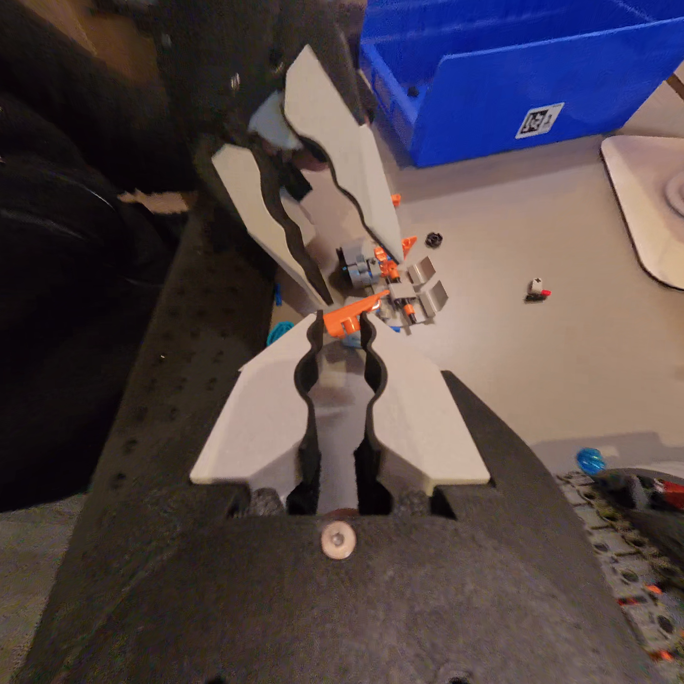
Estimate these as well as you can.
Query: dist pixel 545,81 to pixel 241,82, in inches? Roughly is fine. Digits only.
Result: 12
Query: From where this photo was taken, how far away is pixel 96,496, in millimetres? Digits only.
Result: 181
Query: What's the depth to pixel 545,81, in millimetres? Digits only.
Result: 277
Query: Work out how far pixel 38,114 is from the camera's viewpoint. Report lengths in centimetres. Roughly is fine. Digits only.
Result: 24
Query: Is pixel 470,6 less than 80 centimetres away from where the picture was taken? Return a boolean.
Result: True
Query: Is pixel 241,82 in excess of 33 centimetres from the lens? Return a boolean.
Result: False
